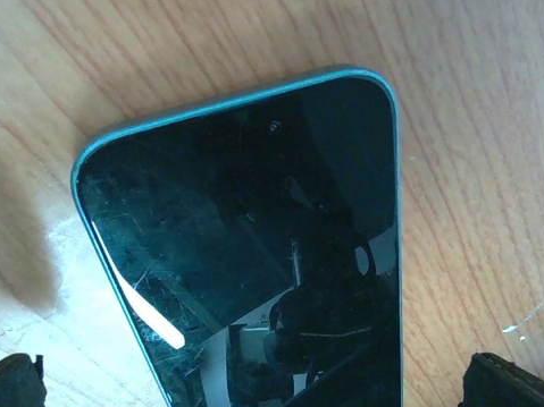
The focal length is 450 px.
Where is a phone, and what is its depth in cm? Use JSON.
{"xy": [240, 211], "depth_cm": 10.0}
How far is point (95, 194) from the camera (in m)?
0.089
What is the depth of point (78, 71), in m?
0.087
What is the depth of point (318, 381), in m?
0.134
